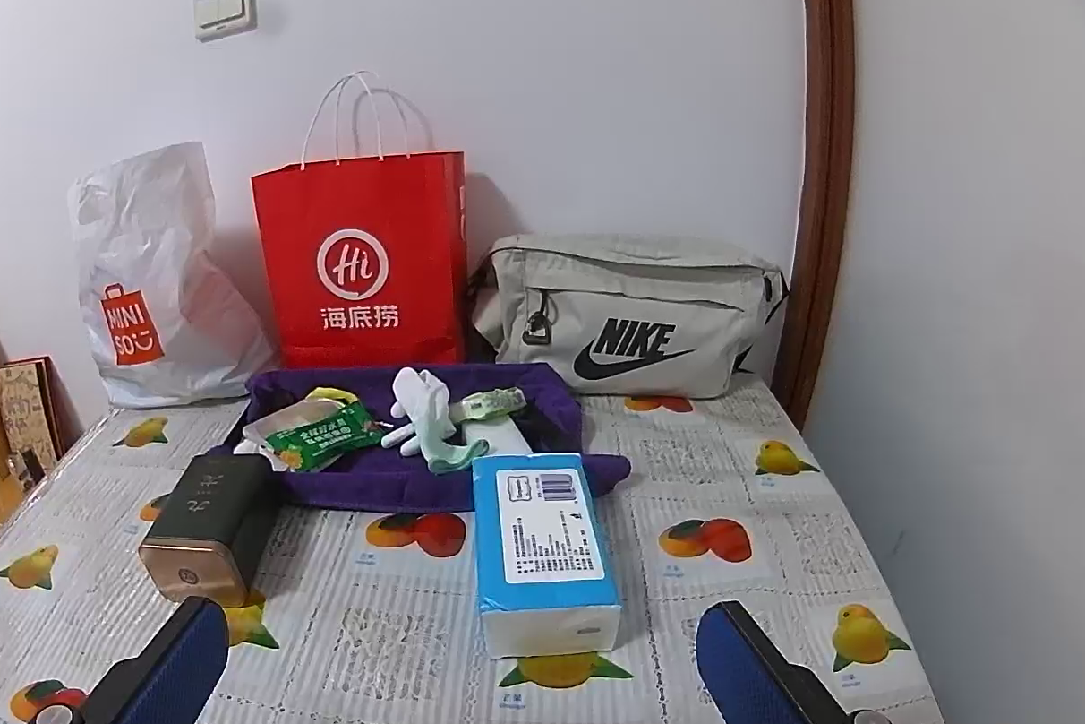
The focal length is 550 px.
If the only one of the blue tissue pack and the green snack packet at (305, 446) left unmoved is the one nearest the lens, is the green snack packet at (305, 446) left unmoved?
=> no
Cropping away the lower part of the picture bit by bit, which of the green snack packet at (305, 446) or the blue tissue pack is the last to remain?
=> the green snack packet
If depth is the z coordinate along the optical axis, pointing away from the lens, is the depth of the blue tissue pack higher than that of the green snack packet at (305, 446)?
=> no
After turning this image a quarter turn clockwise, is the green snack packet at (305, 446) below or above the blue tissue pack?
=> above
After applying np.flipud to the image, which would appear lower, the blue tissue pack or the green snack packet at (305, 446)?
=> the green snack packet
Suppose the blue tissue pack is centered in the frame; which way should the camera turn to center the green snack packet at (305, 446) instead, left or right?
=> left
